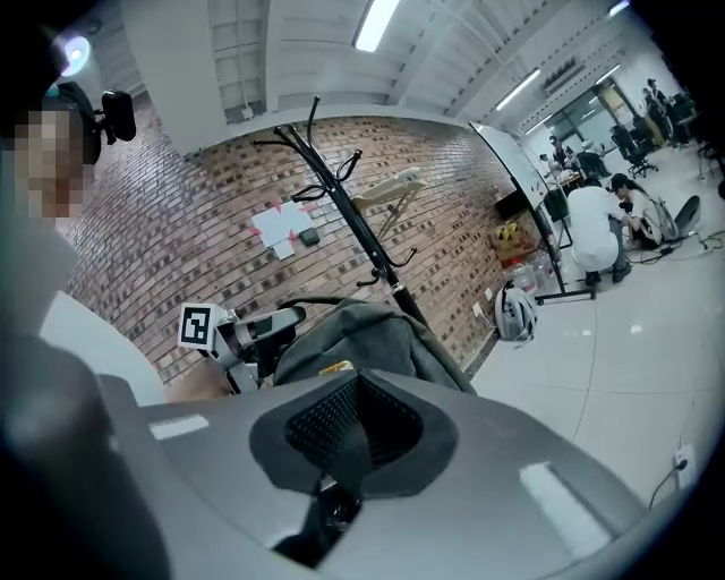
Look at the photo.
Please tell me whether the surface at (206, 307) or the surface at (486, 152) is farther from the camera.

the surface at (486, 152)

Which has more distance from the camera: the surface at (255, 212) or the surface at (434, 148)?

the surface at (434, 148)

What's the distance from my viewpoint to the surface at (442, 322), in cm? Write numbers in words.

one hundred nine centimetres

distance from camera to the surface at (471, 172), in cm? Write numbers in words.

one hundred sixty-three centimetres

